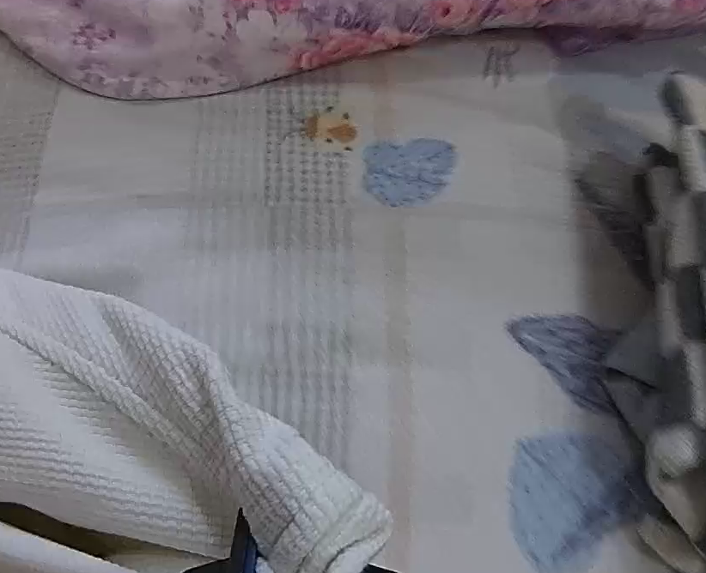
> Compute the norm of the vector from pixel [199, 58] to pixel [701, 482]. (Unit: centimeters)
41.6cm
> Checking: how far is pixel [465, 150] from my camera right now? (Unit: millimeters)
383mm
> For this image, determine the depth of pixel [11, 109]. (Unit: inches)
14.1in
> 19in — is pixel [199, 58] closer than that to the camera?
Yes
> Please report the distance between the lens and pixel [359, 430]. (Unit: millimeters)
294mm
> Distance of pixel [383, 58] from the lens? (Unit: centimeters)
40.2cm
